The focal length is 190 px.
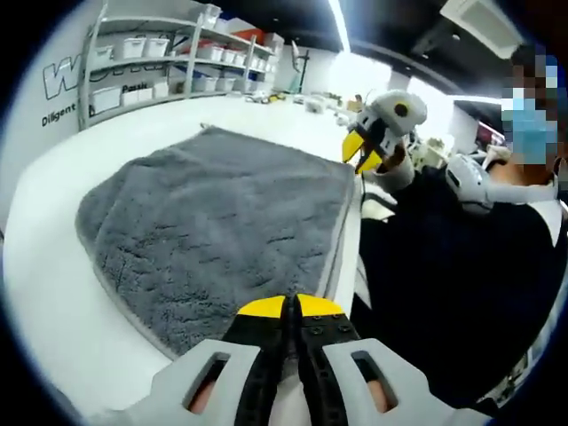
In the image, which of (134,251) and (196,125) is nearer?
(134,251)

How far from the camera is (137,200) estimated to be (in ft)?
0.571

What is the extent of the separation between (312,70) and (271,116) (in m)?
5.639

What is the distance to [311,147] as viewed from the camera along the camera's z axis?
475 mm

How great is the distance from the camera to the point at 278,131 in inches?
21.63

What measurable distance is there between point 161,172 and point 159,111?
78.3cm

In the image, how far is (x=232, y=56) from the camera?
7.714 feet

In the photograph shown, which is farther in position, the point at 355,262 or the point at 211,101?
the point at 211,101

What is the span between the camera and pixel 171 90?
2.141 m

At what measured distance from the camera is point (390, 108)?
0.226 meters

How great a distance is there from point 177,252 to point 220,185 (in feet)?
0.361

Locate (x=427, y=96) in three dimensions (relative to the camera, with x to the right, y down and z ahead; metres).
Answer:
(4.013, -3.329, 3.466)

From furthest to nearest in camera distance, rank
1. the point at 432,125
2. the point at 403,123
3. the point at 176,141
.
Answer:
the point at 432,125 > the point at 176,141 > the point at 403,123

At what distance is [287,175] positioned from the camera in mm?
278

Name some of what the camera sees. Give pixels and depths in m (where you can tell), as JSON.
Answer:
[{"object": "white desk", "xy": [53, 292]}, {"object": "grey towel", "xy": [222, 232], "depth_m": 0.173}, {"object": "person", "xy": [462, 266]}]

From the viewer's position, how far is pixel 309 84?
4871 millimetres

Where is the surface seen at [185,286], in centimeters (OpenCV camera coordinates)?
(-7.7, 5.6, 12.0)

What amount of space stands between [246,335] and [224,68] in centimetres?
441.5
